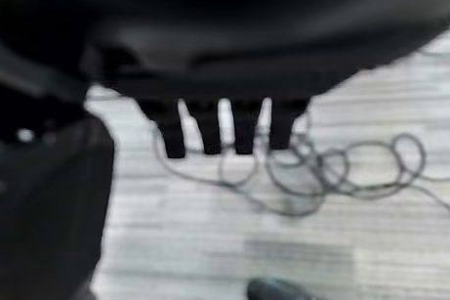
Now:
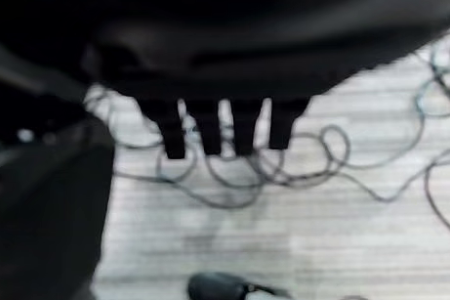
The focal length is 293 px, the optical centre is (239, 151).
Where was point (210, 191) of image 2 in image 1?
[270, 197]
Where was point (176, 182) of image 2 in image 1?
[236, 186]
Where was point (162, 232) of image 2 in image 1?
[223, 233]
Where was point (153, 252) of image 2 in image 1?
[215, 253]
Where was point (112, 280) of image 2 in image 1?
[177, 277]
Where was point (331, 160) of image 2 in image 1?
[403, 171]
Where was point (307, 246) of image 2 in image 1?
[373, 261]
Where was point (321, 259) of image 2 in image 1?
[389, 276]
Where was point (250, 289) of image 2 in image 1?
out of view
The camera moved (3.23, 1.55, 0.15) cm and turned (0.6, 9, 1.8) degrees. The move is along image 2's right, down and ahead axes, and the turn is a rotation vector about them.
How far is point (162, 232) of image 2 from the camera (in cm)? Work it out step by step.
In image 1: (223, 233)
Lens distortion: small
Corrected for the turn = (223, 233) rotated by (-0.6, -9, -1.8) degrees = (179, 239)
Shift in x = 179 − 162 = 17 px
Pixels from centre = 179 − 239 = -60 px
Depth = (focal length × move right − pixels from centre × move ahead) ÷ shift = (293 × 3.23 − (-60) × 0.15) ÷ 17 = (946.39 − (-9)) ÷ 17 = 955.39 ÷ 17 = 56.2 cm
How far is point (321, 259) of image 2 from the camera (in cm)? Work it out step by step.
In image 1: (389, 276)
Lens distortion: small
Corrected for the turn = (389, 276) rotated by (-0.6, -9, -1.8) degrees = (339, 268)
Shift in x = 339 − 321 = 18 px
Pixels from centre = 339 − 239 = 100 px
Depth = (focal length × move right − pixels from centre × move ahead) ÷ shift = (293 × 3.23 − 100 × 0.15) ÷ 18 = (946.39 − 15) ÷ 18 = 931.39 ÷ 18 = 51.7 cm
